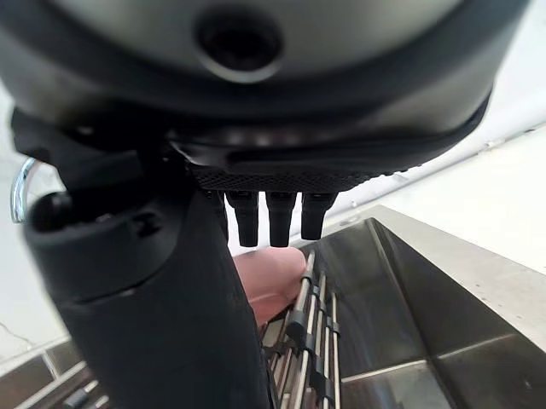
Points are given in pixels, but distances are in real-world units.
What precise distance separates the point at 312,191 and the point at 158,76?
51 millimetres

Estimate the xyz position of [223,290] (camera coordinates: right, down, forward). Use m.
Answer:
(-0.012, 0.019, 0.064)

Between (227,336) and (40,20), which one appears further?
(227,336)

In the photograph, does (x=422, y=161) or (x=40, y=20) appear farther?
(x=422, y=161)

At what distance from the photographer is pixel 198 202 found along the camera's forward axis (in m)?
0.06

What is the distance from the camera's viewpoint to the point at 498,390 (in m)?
0.12

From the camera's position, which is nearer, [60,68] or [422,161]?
[60,68]

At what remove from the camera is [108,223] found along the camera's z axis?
4.6cm

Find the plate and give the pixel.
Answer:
[269,282]

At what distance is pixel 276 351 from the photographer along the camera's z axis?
11.4 cm

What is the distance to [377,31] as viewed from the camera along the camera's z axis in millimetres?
41

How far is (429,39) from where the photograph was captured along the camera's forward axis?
1.65 inches

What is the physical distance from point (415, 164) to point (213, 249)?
5.5cm

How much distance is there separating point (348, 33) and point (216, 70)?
22mm

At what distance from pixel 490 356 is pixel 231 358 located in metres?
0.12

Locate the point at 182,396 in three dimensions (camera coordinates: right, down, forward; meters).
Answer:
(-0.020, 0.042, 0.059)

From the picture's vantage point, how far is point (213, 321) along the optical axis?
0.06m

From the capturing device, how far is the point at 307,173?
0.07 metres
